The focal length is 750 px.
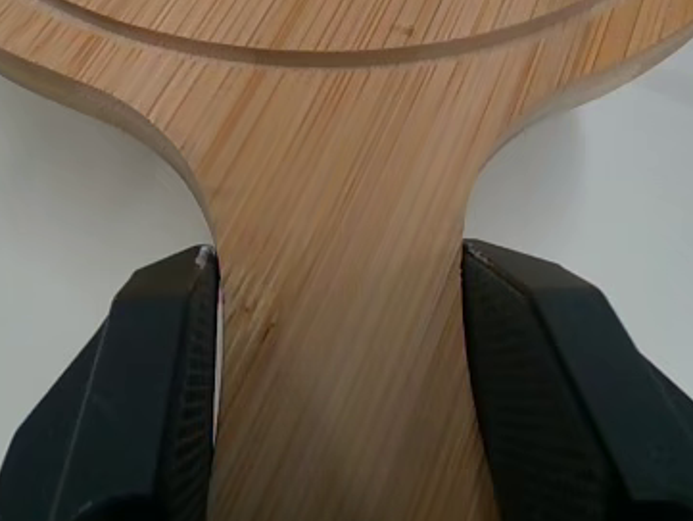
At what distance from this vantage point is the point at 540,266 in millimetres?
88

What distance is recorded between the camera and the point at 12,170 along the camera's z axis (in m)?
0.171

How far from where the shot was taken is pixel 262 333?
0.092 metres

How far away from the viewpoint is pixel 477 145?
10.6 cm

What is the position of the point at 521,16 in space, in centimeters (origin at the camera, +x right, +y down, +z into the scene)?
(2.7, -3.8, 11.5)

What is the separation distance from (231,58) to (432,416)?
58mm

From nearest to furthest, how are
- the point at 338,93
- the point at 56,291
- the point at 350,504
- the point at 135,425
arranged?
the point at 135,425
the point at 350,504
the point at 338,93
the point at 56,291

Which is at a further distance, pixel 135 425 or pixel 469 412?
pixel 469 412

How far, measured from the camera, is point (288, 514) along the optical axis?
0.275ft

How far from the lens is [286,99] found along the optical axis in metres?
0.106

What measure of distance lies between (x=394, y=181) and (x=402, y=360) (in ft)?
0.081

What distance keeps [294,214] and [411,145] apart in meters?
0.020

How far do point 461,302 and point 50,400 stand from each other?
0.166 ft

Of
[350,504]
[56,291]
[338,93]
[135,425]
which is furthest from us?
[56,291]

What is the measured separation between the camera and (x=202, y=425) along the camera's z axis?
0.079m

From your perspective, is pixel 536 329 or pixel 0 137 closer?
pixel 536 329

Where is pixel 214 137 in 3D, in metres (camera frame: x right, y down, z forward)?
(-0.019, -0.017, 0.103)

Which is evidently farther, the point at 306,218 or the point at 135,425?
the point at 306,218

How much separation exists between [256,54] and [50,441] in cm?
6.6

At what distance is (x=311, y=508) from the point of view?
0.276 ft

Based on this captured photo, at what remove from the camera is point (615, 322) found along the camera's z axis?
76 mm

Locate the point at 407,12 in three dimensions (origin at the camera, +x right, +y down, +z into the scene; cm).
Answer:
(0.9, -3.8, 11.4)

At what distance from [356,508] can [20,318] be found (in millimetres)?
100
